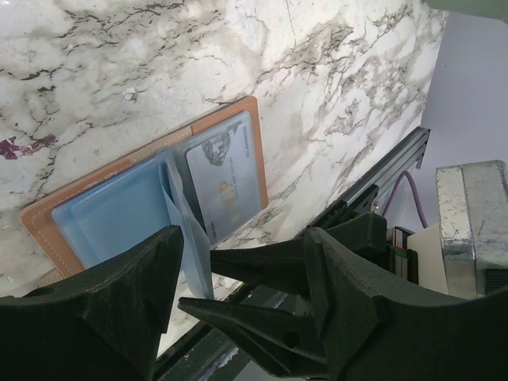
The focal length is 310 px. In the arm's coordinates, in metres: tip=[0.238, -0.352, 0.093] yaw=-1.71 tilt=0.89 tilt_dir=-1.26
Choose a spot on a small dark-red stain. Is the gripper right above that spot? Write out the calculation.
Small dark-red stain: at (11, 151)
Spot straight below the gripper: (155, 184)
Error right in the picture: about -0.062 m
Error up in the picture: about 0.041 m
Picture right, in the arm's axes = (cos(yaw), sin(yaw)) = (cos(-1.71), sin(-1.71)) = (-0.139, -0.990)
Picture up, in the arm's axes = (-sin(yaw), cos(yaw)) = (0.990, -0.139)
Move = error right * picture right + error up * picture up = -0.062 * (-0.139, -0.990) + 0.041 * (0.990, -0.139) = (0.049, 0.056) m
New position = tip + move = (0.238, -0.352) + (0.049, 0.056) = (0.287, -0.296) m
Length of the move = sqrt(0.049^2 + 0.056^2) = 0.074 m
Lined up (within 0.02 m)? 0.074 >= 0.02, so no
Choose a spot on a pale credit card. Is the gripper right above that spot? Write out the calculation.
Pale credit card: at (223, 168)
Spot straight below the gripper: (155, 184)
Error right in the picture: about 0.050 m
Error up in the picture: about -0.005 m (measured parallel to the ground, though from here the point appears above the landing spot)
Picture right, in the arm's axes = (cos(yaw), sin(yaw)) = (cos(-1.71), sin(-1.71)) = (-0.139, -0.990)
Picture up, in the arm's axes = (-sin(yaw), cos(yaw)) = (0.990, -0.139)
Move = error right * picture right + error up * picture up = 0.050 * (-0.139, -0.990) + (-0.005) * (0.990, -0.139) = (-0.012, -0.049) m
New position = tip + move = (0.238, -0.352) + (-0.012, -0.049) = (0.226, -0.401) m
Length of the move = sqrt((-0.012)^2 + (-0.049)^2) = 0.050 m
Lined up (within 0.02 m)? 0.050 >= 0.02, so no
